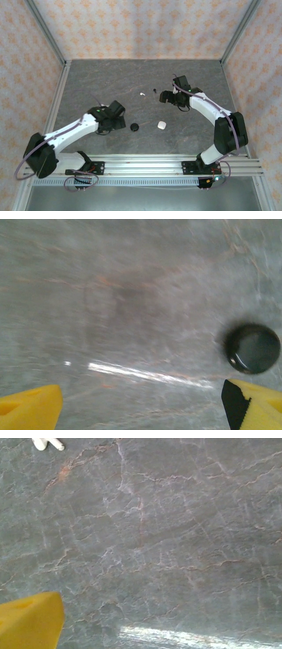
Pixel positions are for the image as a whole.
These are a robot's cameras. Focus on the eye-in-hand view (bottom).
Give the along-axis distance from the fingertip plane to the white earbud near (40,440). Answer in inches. roughly 6.4 in
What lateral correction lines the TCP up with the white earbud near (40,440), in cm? left: 12.5 cm
